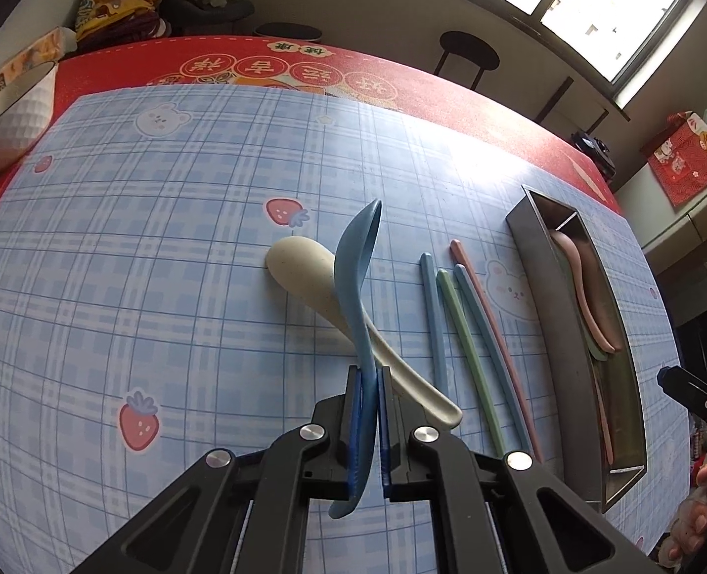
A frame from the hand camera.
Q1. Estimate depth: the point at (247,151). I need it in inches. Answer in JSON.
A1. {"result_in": 8.5}

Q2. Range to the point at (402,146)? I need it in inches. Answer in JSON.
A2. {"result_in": 10.8}

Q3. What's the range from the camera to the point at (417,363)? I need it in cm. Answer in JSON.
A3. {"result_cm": 17.2}

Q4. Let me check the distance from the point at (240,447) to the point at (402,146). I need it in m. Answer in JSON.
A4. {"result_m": 0.280}

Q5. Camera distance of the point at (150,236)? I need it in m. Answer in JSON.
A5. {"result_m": 0.161}

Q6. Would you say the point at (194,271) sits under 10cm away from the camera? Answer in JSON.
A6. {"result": false}

